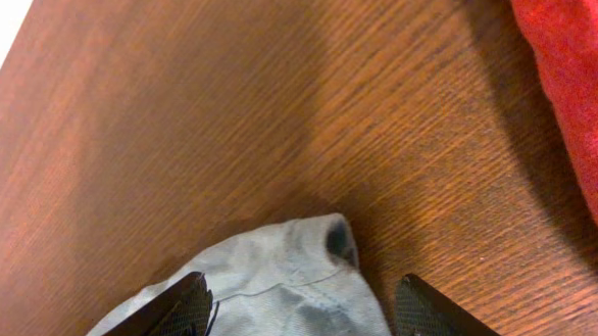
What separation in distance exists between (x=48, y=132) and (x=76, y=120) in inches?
1.49

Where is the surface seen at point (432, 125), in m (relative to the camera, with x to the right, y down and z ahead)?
(0.045, -0.015, 0.112)

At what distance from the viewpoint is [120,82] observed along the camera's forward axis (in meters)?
0.199

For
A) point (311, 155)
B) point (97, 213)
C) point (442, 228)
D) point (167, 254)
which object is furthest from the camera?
point (97, 213)

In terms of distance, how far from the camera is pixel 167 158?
177 millimetres

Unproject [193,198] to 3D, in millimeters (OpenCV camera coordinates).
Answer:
(-53, 15, 167)

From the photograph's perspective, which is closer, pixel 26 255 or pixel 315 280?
pixel 315 280

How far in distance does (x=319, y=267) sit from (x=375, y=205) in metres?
0.030

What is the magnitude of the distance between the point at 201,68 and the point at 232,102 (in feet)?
0.091

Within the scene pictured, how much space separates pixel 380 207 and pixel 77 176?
0.204m

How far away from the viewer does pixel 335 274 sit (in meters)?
0.120

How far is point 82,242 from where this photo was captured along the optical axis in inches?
8.50

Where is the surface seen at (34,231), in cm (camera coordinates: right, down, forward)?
(-19.9, 4.8, 24.8)

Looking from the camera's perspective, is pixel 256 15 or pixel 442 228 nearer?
pixel 442 228

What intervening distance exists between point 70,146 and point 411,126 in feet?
0.734

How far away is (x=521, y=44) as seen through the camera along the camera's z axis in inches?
3.94

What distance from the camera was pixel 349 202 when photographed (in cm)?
12.6

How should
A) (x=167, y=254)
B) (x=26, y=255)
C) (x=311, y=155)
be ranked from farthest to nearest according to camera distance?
(x=26, y=255), (x=167, y=254), (x=311, y=155)

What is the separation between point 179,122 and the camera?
0.569ft

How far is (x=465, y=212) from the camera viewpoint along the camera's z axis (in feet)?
0.349

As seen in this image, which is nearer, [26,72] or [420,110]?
[420,110]

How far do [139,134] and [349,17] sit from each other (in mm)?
133

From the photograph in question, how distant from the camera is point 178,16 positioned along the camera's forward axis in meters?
0.176
